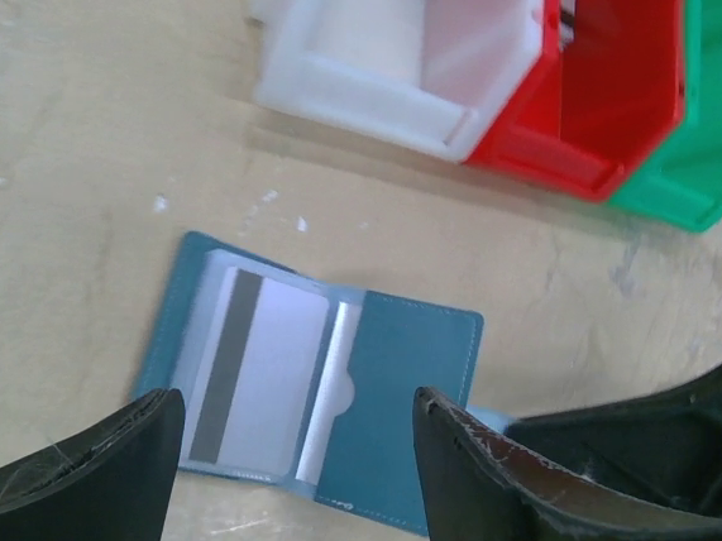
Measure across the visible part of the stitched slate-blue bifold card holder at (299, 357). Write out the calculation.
Physical span: about 9.9 cm
Edge pixels: (274, 484), (332, 285)
Span in the image = sqrt((332 - 274)^2 + (484 - 285)^2) = 207 px
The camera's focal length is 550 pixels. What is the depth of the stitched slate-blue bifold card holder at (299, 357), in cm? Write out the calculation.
Depth = focal length * physical span / span in the image = 550 * 9.9 / 207 = 26.3 cm
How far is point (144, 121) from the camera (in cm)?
24.0
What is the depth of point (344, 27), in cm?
29.3
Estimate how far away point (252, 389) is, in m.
0.244
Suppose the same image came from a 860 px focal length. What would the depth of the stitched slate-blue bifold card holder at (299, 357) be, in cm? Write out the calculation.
Depth = focal length * physical span / span in the image = 860 * 9.9 / 207 = 41.1 cm
